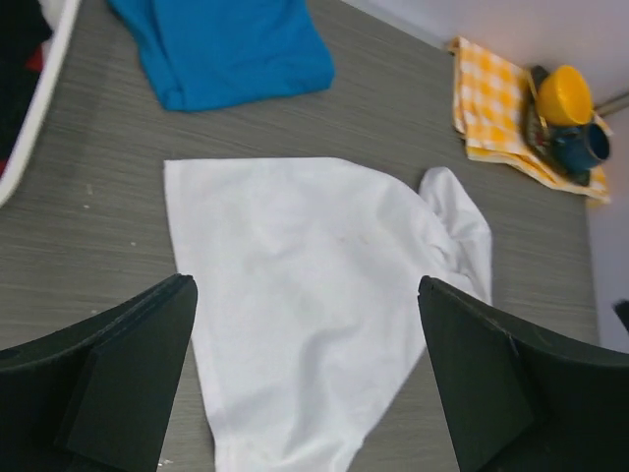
Is the bin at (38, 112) less than 0.6 m away from the gripper tips or not?
a. Yes b. No
a
How far should the hand move laterally to line up with the blue shirt at (227, 50)?
a. left 0.094 m b. right 0.094 m
a
I want to know the distance between the gripper fingertips and the white shirt at (296, 237).
a. 0.446 m b. 0.316 m c. 0.631 m
b
Tool tip moves 0.2 m along its heading. Still short of the blue shirt at (227, 50) afterwards?
a. No b. Yes
b
